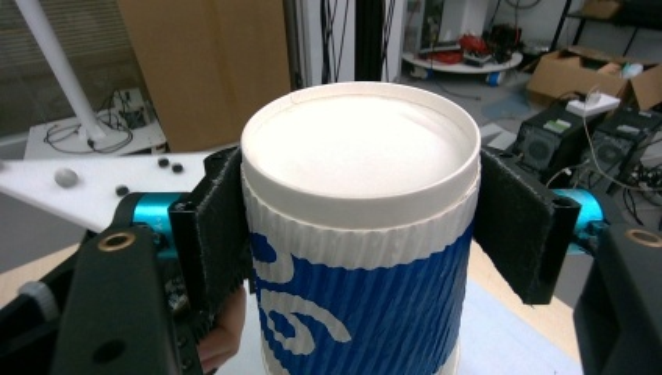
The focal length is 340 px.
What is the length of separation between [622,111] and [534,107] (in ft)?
2.73

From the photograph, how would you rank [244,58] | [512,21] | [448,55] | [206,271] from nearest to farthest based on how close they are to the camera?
[206,271], [244,58], [448,55], [512,21]

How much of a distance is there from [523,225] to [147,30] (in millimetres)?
1751

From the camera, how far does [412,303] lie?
0.08 m

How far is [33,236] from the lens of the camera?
4.530 feet

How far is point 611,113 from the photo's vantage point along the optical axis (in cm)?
146.3

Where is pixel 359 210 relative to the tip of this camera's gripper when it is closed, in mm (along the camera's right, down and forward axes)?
(-3, -4, -44)

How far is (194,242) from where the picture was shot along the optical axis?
73 millimetres

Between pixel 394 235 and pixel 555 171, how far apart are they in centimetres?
162.2

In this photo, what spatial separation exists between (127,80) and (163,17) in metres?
0.83

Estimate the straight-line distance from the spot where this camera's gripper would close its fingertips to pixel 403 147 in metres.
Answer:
0.03

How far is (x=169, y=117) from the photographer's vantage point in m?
1.69

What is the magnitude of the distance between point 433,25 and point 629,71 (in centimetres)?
139.0

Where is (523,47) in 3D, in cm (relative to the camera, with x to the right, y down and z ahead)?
(160.4, -116.3, 278.4)

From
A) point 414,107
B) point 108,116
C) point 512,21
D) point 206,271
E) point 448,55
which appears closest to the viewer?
point 206,271

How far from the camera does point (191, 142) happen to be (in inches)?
70.95

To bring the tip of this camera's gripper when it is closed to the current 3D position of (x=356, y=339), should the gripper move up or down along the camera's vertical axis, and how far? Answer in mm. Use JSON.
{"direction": "down", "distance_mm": 29}

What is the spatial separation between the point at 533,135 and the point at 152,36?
1.66 meters

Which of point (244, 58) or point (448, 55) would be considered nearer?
point (244, 58)

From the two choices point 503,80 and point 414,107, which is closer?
point 414,107

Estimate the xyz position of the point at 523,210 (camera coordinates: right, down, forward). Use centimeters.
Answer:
(4.6, 0.5, 8.1)

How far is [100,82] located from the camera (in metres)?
2.02

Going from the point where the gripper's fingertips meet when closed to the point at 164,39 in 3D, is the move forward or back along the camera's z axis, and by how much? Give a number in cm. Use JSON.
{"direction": "forward", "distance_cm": 138.4}

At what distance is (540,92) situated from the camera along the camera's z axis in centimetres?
223.6

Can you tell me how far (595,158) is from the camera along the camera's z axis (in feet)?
4.50

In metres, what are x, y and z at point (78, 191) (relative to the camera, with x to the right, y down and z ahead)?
(-0.086, 0.001, 0.115)
